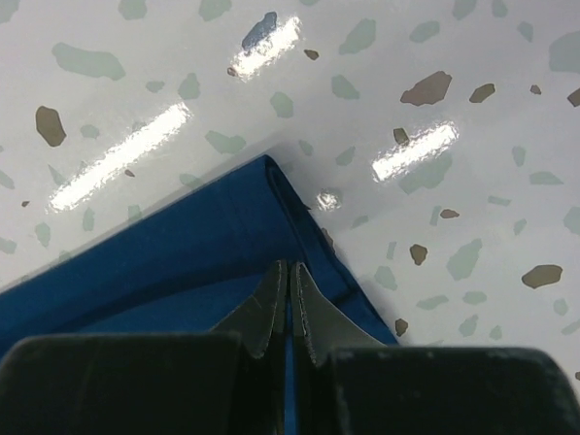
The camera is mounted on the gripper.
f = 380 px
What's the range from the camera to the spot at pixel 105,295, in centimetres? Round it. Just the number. 22
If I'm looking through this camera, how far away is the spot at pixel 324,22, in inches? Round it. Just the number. 6
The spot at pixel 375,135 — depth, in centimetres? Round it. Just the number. 17
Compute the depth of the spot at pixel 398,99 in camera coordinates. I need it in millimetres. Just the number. 164
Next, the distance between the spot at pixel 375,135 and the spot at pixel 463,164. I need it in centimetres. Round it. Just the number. 4
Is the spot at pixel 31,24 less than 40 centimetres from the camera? yes
